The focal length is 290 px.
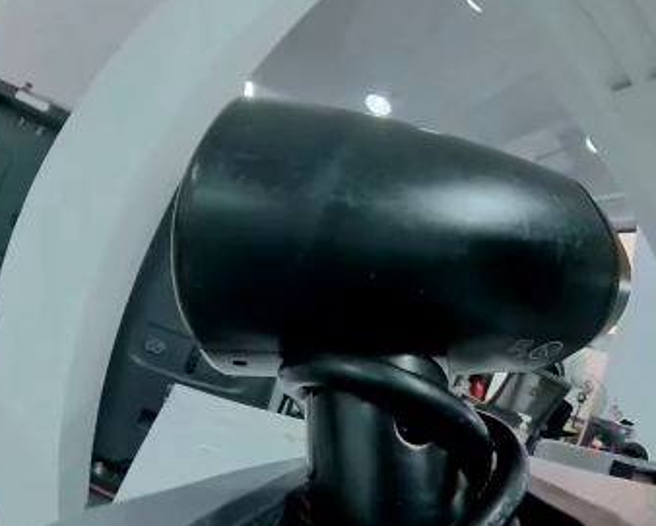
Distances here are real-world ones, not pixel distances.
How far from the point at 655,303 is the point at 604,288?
535.8cm

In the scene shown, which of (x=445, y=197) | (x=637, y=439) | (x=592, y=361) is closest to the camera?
(x=445, y=197)

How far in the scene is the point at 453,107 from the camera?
451.4 centimetres

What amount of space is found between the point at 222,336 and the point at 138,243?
0.740 meters

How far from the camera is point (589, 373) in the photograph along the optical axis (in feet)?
10.475

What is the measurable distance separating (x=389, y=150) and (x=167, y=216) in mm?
911

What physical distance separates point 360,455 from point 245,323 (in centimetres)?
4.6

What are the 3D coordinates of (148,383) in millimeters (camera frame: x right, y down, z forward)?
(-534, 325, 785)

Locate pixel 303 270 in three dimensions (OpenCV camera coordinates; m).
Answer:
(-0.006, 0.002, 0.072)

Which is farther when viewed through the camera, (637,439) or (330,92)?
(330,92)

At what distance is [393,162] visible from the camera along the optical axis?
2.90 inches

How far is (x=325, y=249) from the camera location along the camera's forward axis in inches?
2.79

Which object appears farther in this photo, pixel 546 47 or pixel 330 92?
pixel 330 92

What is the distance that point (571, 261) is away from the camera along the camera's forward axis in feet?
0.230

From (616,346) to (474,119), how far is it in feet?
14.843

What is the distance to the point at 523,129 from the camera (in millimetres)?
4058

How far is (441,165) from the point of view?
7.4 cm

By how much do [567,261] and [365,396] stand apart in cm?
7.3

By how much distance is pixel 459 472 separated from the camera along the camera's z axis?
0.215 feet

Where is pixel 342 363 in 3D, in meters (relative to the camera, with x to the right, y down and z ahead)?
(0.003, 0.026, 0.073)

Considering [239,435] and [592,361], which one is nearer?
[239,435]

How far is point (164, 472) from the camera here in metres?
0.415

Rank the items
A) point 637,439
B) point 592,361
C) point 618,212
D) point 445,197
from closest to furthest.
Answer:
point 445,197, point 637,439, point 592,361, point 618,212
